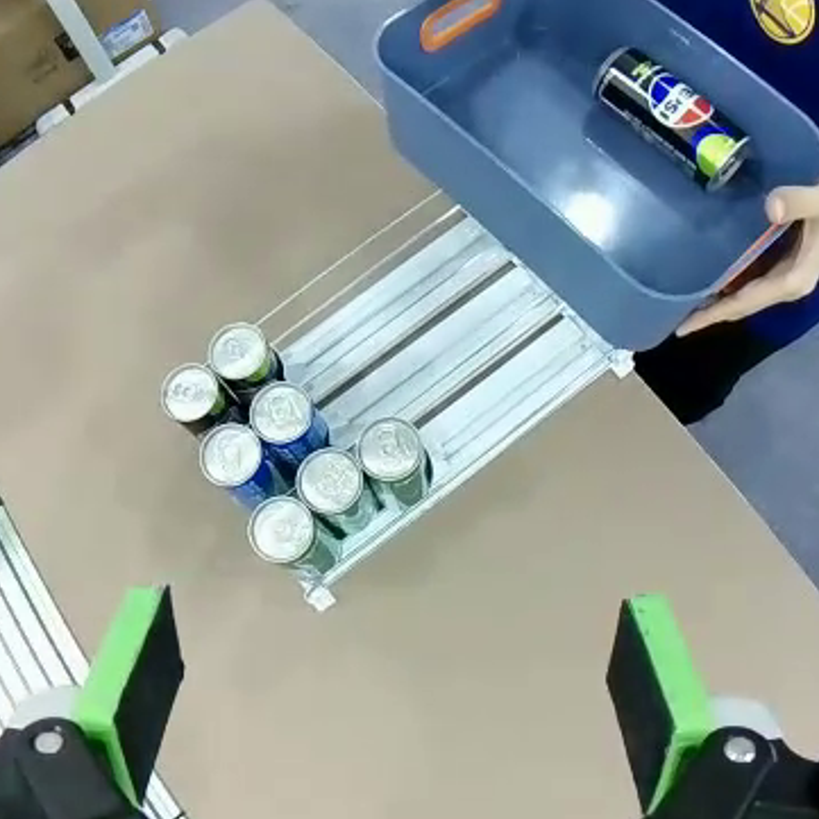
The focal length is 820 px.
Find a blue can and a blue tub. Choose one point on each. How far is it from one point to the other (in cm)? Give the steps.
Blue can: at (284, 418), depth ~ 64.6 cm
Blue tub: at (491, 62), depth ~ 62.2 cm
Gap across the image ~ 33.1 cm
Depth gap = 64.6 - 62.2 = 2.4 cm
Total distance = sqrt(gap across the image**2 + depth gap**2) = sqrt(33.1**2 + 2.4**2) = 33.2 cm
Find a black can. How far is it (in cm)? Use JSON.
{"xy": [672, 114], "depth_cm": 52.7}
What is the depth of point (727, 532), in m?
0.713
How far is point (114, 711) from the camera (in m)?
0.104
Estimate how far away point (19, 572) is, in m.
0.915
